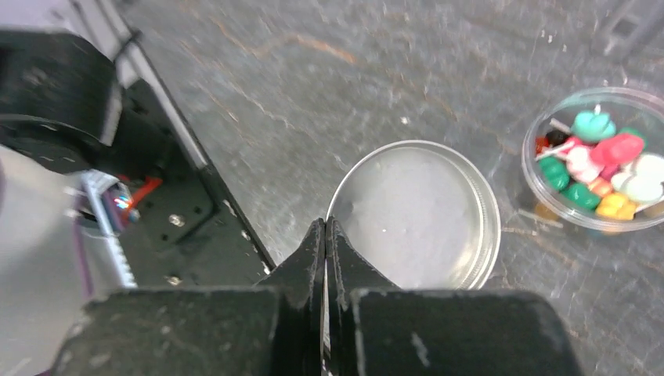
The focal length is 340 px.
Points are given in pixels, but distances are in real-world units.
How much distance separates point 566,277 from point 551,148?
87 mm

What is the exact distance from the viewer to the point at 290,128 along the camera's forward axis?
31.6cm

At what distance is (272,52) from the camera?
13.66 inches

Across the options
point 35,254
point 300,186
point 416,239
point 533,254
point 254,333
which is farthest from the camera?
point 35,254

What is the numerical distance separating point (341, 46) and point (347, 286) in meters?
0.29

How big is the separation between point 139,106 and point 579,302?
0.43m

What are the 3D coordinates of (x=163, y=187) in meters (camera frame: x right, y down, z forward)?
(-0.161, -0.002, 0.324)

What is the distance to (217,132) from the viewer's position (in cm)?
33.8

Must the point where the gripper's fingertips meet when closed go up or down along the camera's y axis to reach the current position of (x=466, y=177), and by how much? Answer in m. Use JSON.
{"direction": "up", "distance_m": 0.022}

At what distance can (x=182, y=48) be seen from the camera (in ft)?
1.26

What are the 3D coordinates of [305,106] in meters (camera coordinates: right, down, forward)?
(-0.023, -0.077, 0.317)

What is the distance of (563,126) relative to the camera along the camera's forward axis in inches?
8.85

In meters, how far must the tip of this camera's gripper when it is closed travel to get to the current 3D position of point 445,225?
0.06

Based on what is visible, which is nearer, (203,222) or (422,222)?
(422,222)

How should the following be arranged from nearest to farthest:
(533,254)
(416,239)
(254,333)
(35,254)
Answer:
(254,333) → (416,239) → (533,254) → (35,254)

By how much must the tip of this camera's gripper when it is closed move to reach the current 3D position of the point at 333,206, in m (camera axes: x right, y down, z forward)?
(0.003, -0.009, 0.003)

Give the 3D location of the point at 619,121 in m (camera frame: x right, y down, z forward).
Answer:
(0.181, -0.042, 0.209)

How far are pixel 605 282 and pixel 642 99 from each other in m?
0.12

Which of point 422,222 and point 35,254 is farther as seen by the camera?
point 35,254

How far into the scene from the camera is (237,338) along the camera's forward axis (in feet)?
0.10

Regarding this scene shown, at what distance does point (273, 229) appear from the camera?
29.2 cm

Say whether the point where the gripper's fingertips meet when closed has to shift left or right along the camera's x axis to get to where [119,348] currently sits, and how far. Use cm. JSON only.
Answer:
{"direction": "left", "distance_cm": 1.8}

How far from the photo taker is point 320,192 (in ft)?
0.95

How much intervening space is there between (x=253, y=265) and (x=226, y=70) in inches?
8.19

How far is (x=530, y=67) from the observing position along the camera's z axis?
270 millimetres

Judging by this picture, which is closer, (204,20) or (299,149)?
(299,149)

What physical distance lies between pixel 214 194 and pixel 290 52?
160mm
